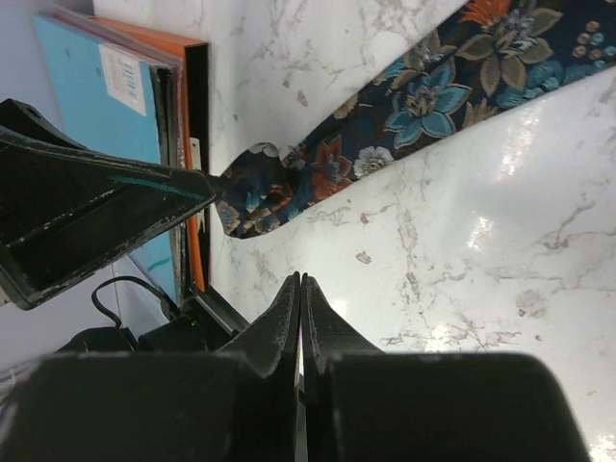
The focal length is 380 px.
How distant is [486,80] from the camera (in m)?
0.138

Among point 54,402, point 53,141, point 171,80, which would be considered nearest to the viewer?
point 54,402

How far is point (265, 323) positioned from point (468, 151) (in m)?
0.125

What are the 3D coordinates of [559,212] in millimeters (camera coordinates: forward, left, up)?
(148, -101, 8)

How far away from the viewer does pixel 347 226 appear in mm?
233

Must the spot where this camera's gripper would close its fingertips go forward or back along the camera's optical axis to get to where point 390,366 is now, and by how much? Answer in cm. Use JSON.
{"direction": "back", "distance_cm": 11.5}

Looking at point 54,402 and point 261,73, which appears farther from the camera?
point 261,73

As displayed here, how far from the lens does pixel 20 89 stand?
0.469m

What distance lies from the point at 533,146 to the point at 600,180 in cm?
2.6

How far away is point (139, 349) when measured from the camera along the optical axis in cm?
37.7

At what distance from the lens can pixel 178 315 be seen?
1.464 ft

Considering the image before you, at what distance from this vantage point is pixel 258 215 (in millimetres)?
235

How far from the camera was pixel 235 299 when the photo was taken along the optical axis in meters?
0.368

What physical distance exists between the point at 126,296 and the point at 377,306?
1.793 ft

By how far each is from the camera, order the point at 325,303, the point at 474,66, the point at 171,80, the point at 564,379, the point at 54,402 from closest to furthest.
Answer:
the point at 54,402
the point at 325,303
the point at 474,66
the point at 564,379
the point at 171,80

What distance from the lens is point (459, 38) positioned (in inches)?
5.94

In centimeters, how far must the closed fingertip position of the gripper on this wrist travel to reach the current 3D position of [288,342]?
6.5

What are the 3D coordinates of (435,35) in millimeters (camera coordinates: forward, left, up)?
(158, -55, 83)

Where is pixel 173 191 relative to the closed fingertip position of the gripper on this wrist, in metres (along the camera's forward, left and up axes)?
(0.015, 0.056, 0.039)

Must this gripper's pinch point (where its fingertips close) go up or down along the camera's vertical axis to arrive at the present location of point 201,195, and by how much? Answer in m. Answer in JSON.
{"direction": "up", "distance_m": 0.037}

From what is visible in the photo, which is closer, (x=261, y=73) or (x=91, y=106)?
(x=261, y=73)

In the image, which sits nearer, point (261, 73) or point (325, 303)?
point (325, 303)

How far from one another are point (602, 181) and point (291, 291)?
0.392ft

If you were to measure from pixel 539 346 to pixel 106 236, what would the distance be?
7.76 inches

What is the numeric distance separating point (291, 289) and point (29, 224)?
0.114 metres

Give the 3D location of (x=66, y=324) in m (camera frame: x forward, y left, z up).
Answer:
(0.657, 0.422, -0.164)

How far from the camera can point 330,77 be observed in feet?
0.692
